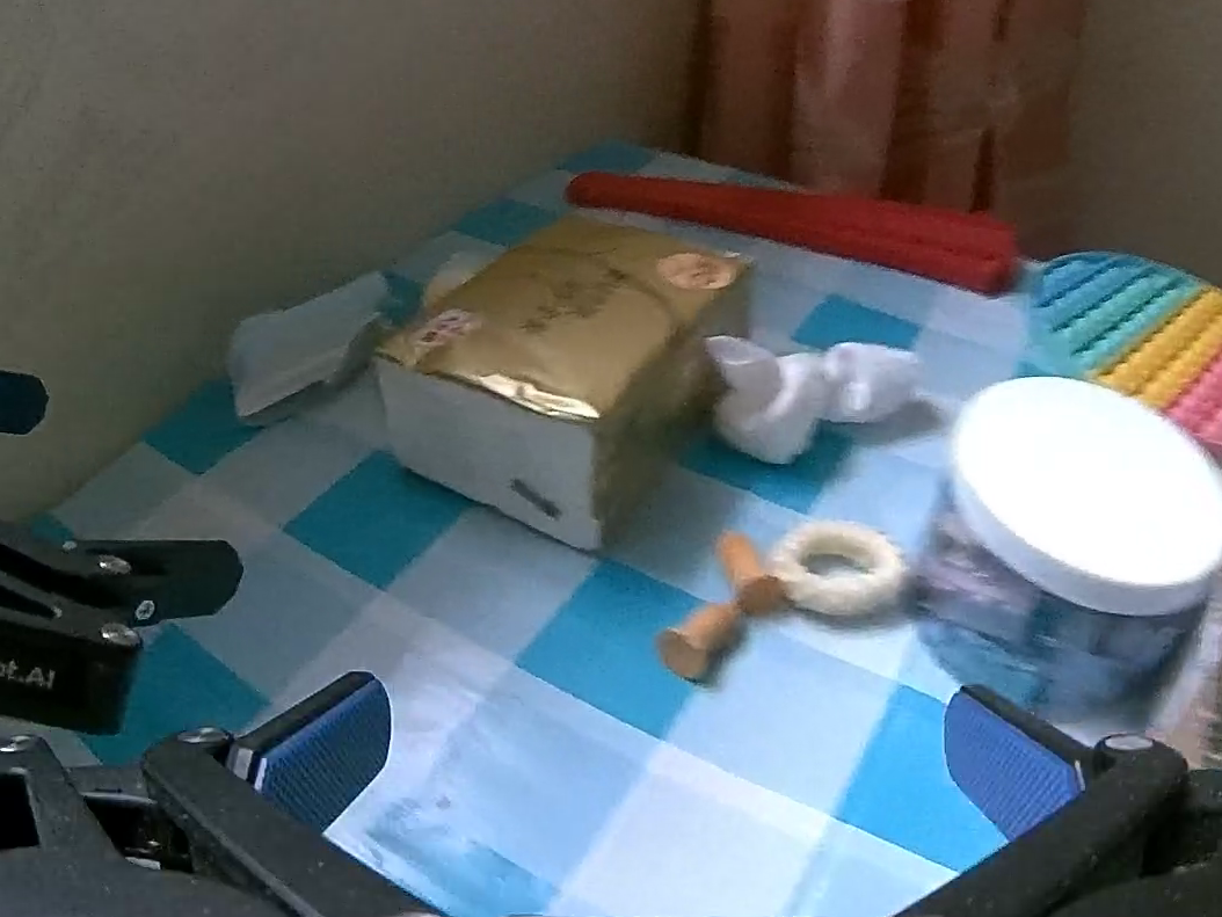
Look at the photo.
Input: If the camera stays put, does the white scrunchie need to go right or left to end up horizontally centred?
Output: Left
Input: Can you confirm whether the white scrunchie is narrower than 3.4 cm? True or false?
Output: False
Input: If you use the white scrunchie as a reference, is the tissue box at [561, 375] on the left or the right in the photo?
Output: Left
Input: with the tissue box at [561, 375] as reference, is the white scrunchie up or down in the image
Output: Down
